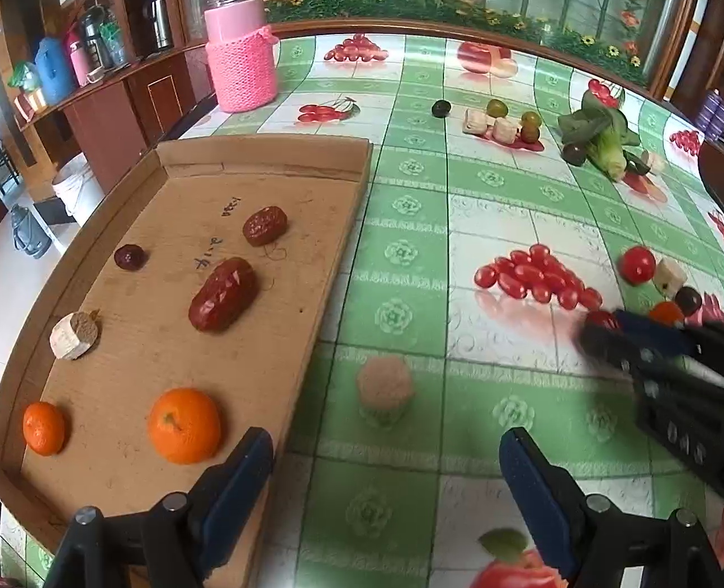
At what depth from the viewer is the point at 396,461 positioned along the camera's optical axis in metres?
0.141

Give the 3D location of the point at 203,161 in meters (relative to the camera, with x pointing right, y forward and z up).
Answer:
(-0.138, 0.263, 0.118)

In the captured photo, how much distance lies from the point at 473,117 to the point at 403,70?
0.631ft

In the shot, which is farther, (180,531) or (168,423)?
(168,423)

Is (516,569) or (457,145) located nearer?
(516,569)

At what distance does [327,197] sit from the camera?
244 mm

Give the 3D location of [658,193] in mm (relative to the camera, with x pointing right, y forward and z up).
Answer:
(362, 297, 143)

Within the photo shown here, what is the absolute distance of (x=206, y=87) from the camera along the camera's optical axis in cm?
107.5

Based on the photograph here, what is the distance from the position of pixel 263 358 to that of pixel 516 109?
1.415 ft

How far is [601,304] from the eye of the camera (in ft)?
0.632

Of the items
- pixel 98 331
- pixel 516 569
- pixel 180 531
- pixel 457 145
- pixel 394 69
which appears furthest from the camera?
pixel 394 69

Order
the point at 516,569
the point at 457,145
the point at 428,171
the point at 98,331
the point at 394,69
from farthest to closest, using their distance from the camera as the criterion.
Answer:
the point at 394,69
the point at 457,145
the point at 428,171
the point at 98,331
the point at 516,569

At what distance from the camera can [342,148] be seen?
0.237 meters

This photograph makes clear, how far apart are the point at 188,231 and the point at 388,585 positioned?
0.251 meters

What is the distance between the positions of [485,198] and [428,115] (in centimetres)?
15.7

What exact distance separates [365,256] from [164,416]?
14.5 centimetres

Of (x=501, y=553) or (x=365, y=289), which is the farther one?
(x=365, y=289)

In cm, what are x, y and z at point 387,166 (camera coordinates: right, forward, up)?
(2.0, 27.2, 10.6)

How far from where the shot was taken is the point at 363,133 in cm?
30.9

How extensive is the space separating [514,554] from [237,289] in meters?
0.188

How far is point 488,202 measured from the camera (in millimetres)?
249

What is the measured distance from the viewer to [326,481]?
0.136 m

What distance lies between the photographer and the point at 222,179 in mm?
264
